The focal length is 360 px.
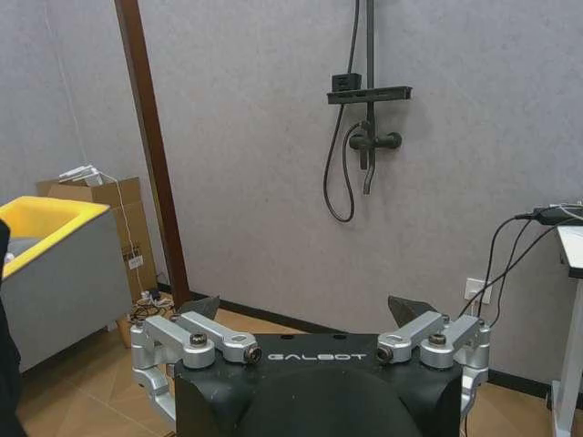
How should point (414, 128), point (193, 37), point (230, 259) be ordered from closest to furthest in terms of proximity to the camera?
point (414, 128) → point (193, 37) → point (230, 259)

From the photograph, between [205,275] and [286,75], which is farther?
[205,275]

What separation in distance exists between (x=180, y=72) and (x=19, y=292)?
1208mm

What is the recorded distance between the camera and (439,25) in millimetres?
1165

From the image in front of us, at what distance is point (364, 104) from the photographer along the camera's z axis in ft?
4.438

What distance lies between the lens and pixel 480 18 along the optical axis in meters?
1.105

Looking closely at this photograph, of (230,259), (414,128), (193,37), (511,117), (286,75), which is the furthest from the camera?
(230,259)

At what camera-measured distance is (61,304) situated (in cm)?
146.6

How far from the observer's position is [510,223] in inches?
48.13

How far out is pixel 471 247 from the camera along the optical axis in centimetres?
131.6

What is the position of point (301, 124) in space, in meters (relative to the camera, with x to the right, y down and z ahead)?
(0.059, -0.413, 1.523)

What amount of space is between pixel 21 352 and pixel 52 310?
17.4cm

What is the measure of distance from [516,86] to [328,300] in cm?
113.8

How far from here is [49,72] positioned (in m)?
2.225

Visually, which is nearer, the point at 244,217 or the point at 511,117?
the point at 511,117

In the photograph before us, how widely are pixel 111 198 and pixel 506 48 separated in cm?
199.2

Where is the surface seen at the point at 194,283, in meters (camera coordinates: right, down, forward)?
(-0.568, 0.385, 2.185)

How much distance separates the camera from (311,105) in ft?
4.834

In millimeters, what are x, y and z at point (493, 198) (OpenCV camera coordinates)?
(717, -80, 1233)

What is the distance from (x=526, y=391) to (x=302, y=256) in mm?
1032

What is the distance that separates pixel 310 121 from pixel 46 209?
1386 millimetres

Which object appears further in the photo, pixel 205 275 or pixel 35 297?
pixel 205 275

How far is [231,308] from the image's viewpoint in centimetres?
206.9
